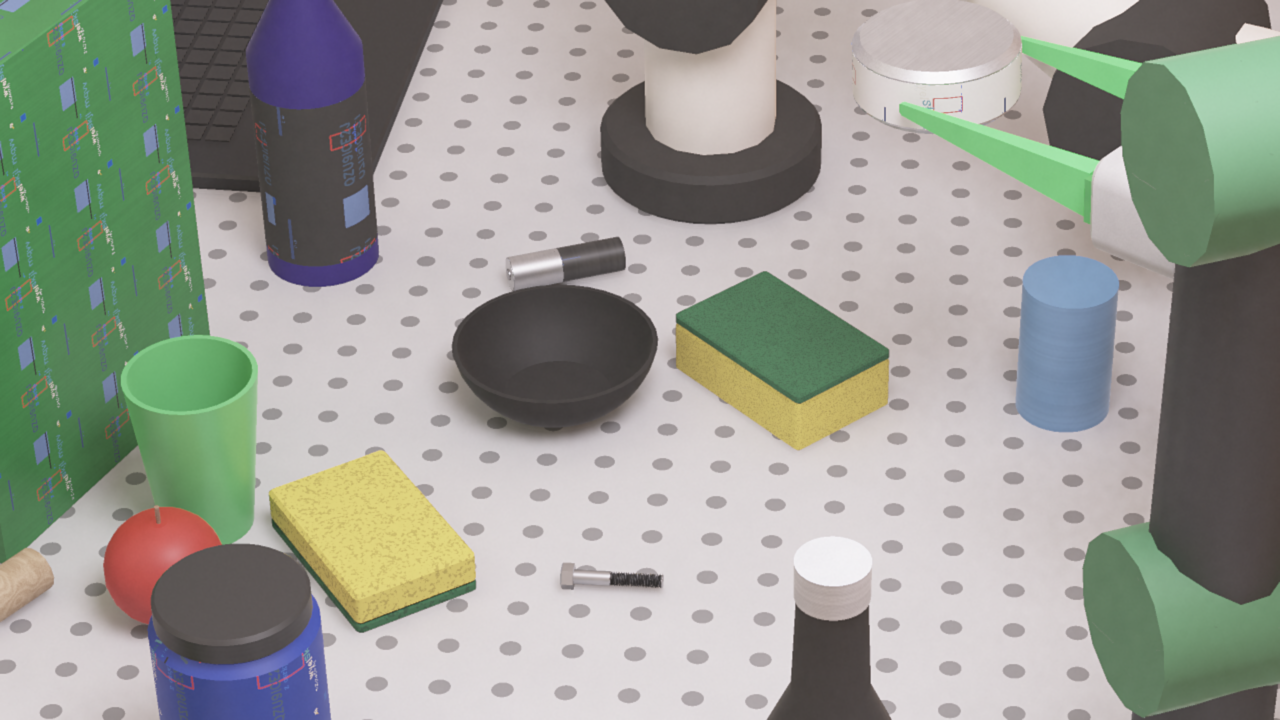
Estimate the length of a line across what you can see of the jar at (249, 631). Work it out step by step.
Physical span ≈ 8.0 cm
Opposite edges: (148, 631), (321, 631)
Span in pixels = 321 - 148 = 173 px
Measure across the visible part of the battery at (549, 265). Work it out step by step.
Physical span ≈ 7.3 cm
Opposite edges: (506, 274), (624, 252)
Span in pixels = √((624 - 506)² + (274 - 252)²) = 120 px
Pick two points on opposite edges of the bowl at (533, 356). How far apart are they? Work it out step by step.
Physical span ≈ 11.4 cm
Opposite edges: (453, 356), (654, 356)
Span in pixels = 654 - 453 = 201 px
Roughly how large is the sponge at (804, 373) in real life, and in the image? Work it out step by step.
Physical span ≈ 11.7 cm
Opposite edges: (698, 303), (865, 414)
Span in pixels = √((865 - 698)² + (414 - 303)²) = 201 px
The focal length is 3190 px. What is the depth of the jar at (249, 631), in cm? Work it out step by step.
Distance from the camera = focal length · physical span / span in pixels = 3190 · 8.0 / 173 = 147.5 cm
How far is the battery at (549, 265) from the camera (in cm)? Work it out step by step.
Distance from the camera = focal length · physical span / span in pixels = 3190 · 7.3 / 120 = 194.1 cm
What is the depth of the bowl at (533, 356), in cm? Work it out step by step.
Distance from the camera = focal length · physical span / span in pixels = 3190 · 11.4 / 201 = 180.9 cm
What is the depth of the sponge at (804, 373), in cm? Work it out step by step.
Distance from the camera = focal length · physical span / span in pixels = 3190 · 11.7 / 201 = 185.7 cm
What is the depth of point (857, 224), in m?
1.967
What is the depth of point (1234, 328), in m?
1.304
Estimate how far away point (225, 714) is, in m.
1.482
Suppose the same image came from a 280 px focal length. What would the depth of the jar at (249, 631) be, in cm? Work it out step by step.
Distance from the camera = focal length · physical span / span in pixels = 280 · 8.0 / 173 = 12.9 cm
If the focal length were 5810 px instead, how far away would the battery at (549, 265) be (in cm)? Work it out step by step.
Distance from the camera = focal length · physical span / span in pixels = 5810 · 7.3 / 120 = 353.4 cm
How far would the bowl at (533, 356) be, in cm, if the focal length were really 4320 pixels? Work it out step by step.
Distance from the camera = focal length · physical span / span in pixels = 4320 · 11.4 / 201 = 245.0 cm
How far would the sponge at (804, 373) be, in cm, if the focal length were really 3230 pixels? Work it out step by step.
Distance from the camera = focal length · physical span / span in pixels = 3230 · 11.7 / 201 = 188.0 cm
